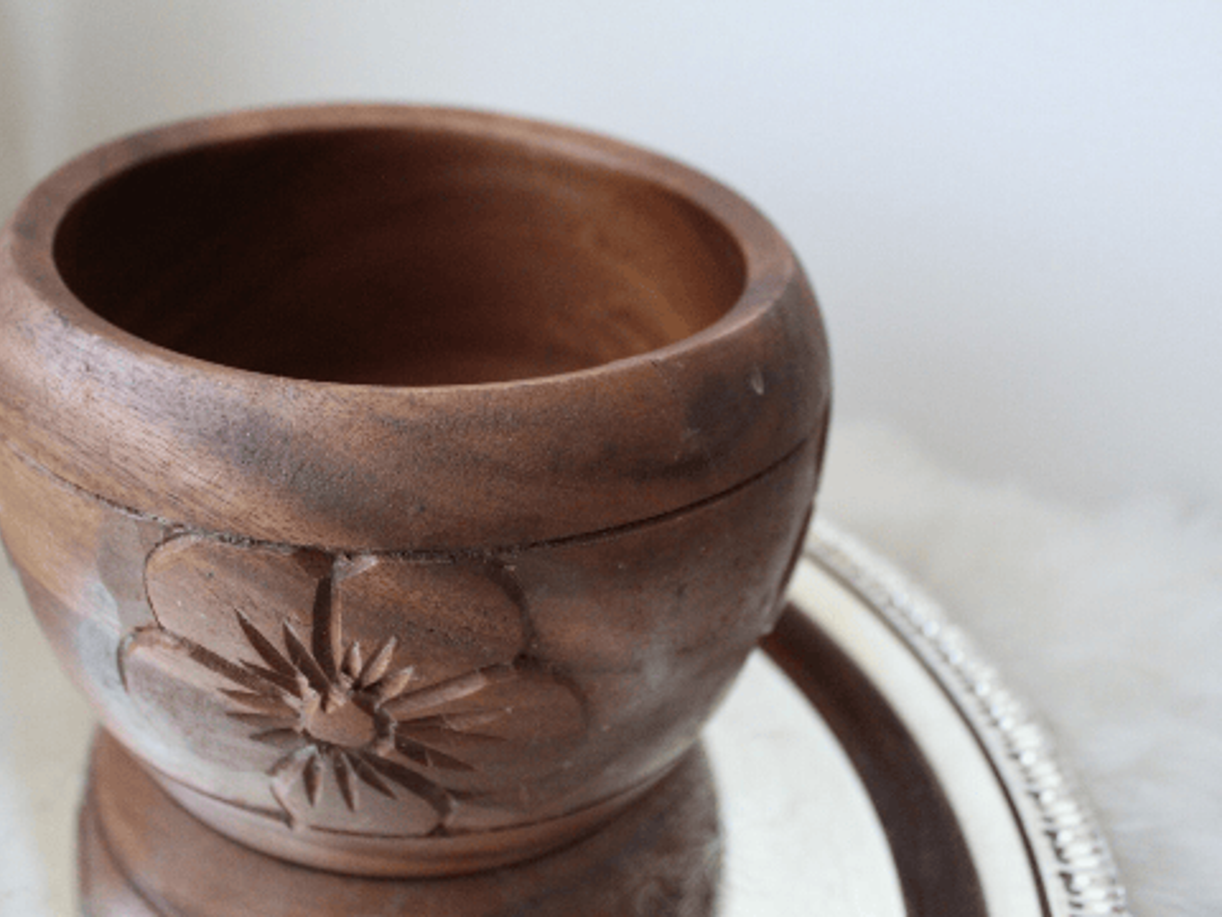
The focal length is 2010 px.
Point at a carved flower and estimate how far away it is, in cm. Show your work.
Location: (352, 681)
Endpoints: (138, 635), (576, 737)
Apparent size = √((576 − 138)² + (737 − 635)²) = 450 px
Actual size ≈ 7.7 cm
Depth = focal length × actual size / apparent size = 2010 × 7.7 / 450 = 34.4 cm
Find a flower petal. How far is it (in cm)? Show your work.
Location: (428, 617)
Endpoints: (334, 599), (525, 632)
Apparent size = √((525 − 334)² + (632 − 599)²) = 194 px
Actual size ≈ 3.2 cm
Depth = focal length × actual size / apparent size = 2010 × 3.2 / 194 = 33.2 cm
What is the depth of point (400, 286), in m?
0.498
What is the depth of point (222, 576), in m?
0.333
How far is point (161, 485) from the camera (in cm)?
33.2
